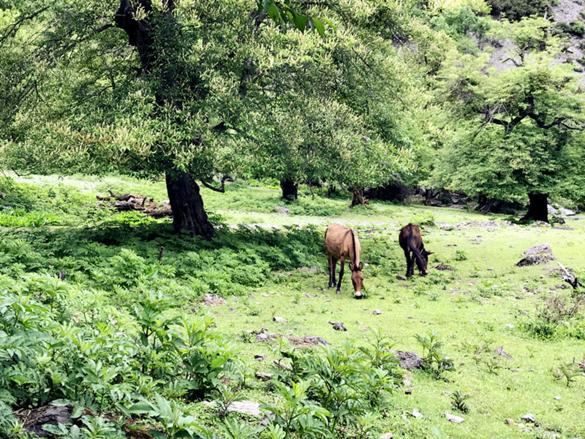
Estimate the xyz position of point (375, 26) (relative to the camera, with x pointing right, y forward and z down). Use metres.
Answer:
(2.91, 15.69, -6.78)

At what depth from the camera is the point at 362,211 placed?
35.9 meters

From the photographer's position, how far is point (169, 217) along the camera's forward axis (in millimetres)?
23172

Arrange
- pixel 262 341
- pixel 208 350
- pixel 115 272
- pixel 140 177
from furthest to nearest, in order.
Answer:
pixel 140 177 → pixel 115 272 → pixel 262 341 → pixel 208 350

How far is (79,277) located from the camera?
10289mm

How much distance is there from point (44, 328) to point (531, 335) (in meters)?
8.92

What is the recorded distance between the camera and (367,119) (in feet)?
53.4

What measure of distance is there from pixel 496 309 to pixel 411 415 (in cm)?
722

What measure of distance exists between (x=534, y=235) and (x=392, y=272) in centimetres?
1216

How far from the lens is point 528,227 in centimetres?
2869

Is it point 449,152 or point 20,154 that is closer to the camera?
point 20,154

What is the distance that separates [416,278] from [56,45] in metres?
14.2

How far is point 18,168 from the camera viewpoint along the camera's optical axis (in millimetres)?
12703

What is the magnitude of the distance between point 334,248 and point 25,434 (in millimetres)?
11888

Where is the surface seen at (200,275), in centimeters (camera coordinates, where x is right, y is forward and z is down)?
(-255, 1238, 154)

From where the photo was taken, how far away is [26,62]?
1363 cm

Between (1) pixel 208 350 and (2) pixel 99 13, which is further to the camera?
(2) pixel 99 13

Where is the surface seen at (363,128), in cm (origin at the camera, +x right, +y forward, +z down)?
(245, 1548, -317)

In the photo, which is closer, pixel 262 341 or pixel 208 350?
pixel 208 350

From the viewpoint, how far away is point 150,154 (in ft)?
40.3

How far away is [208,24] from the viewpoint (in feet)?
45.6

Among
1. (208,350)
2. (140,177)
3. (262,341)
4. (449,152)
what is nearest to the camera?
(208,350)

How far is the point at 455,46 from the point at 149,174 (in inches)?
2414
